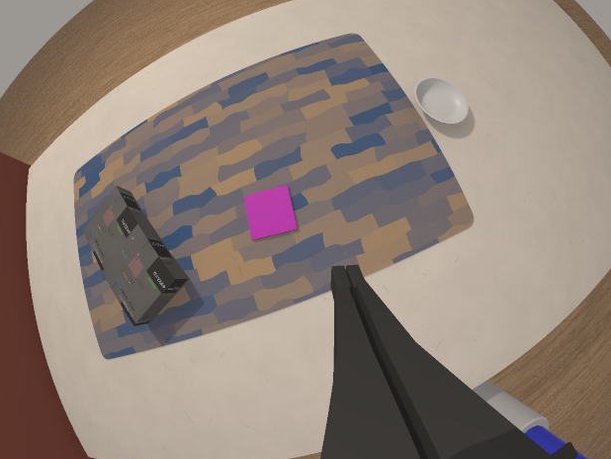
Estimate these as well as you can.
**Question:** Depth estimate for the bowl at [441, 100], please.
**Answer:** 31.8 cm

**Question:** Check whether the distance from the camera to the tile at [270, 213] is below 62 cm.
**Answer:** yes

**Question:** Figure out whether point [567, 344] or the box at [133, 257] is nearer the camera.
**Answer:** the box at [133, 257]

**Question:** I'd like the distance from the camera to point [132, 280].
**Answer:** 28.6 cm

